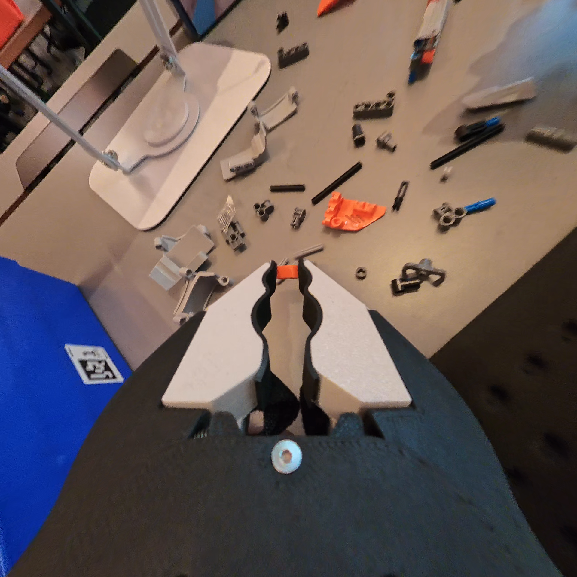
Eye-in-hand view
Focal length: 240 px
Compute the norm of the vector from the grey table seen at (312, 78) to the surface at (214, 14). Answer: Somewhere around 7.7 inches.
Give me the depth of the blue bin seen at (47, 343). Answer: About 6.5 inches.
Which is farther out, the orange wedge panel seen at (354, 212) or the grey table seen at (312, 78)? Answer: The grey table is deeper.
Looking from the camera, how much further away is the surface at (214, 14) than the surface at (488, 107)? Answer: I'd say 5.2 inches.
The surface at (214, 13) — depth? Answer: Roughly 11.8 inches.
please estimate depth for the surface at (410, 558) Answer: Looks like 1.5 inches.
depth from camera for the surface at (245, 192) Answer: Its depth is about 8.7 inches.
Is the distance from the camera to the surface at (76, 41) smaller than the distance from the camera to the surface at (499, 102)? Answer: no
